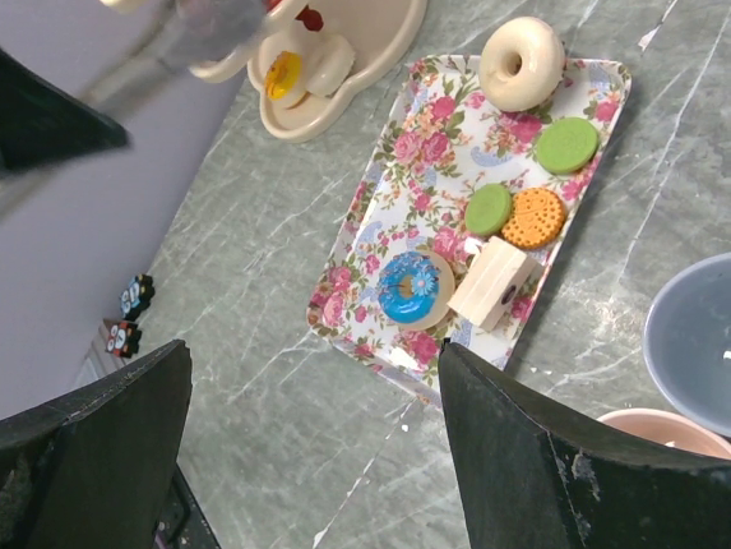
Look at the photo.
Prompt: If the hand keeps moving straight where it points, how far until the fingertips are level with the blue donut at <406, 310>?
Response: About 17.4 centimeters, forward only.

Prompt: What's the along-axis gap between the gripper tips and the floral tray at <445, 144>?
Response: Roughly 32.2 centimeters ahead of the tips.

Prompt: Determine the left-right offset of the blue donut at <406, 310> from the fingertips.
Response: 6.5 centimeters right to line up with the blue donut at <406, 310>.

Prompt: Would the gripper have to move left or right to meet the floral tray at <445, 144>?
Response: Right for the floral tray at <445, 144>.

